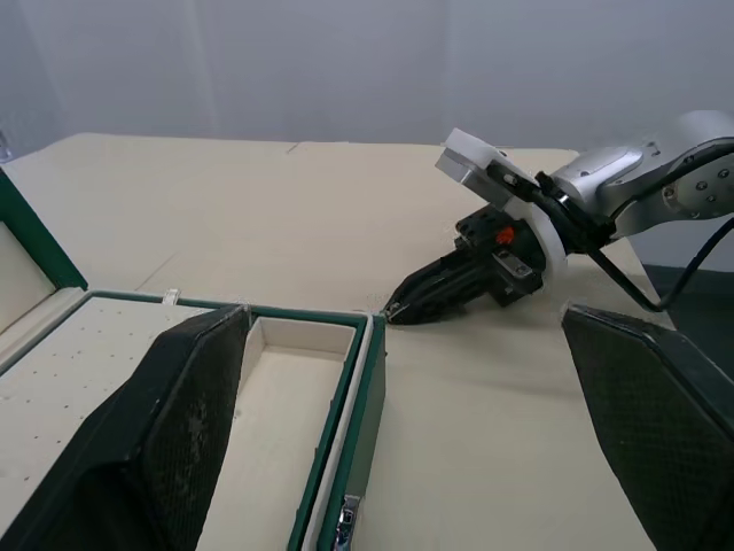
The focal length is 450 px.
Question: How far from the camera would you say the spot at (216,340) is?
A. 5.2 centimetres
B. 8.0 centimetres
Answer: B

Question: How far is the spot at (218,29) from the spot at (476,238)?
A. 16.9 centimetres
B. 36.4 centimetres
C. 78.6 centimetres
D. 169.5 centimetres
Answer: C

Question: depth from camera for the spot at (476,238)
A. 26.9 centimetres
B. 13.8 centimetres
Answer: A

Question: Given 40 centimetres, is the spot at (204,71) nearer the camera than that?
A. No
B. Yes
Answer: A

